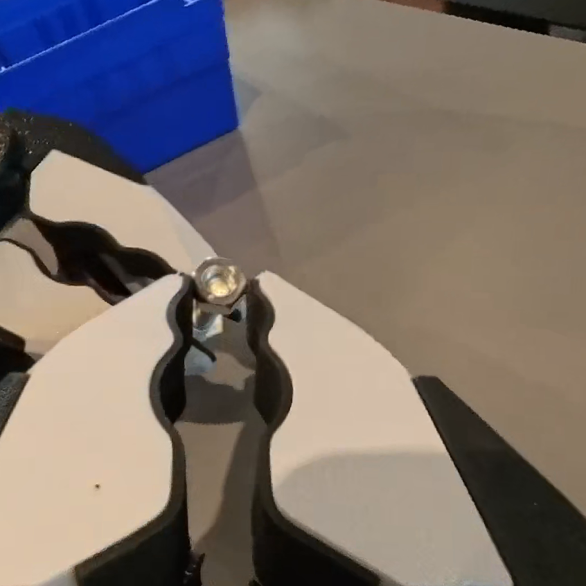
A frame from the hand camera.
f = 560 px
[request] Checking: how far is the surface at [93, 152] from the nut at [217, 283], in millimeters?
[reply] 87 millimeters
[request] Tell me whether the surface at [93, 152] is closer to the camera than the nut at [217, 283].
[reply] Nope
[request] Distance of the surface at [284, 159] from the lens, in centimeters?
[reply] 37.6 centimeters
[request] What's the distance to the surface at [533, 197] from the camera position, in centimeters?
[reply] 30.3 centimeters
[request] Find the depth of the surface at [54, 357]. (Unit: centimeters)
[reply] 9.2 centimeters
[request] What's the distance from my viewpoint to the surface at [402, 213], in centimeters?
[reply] 31.2 centimeters
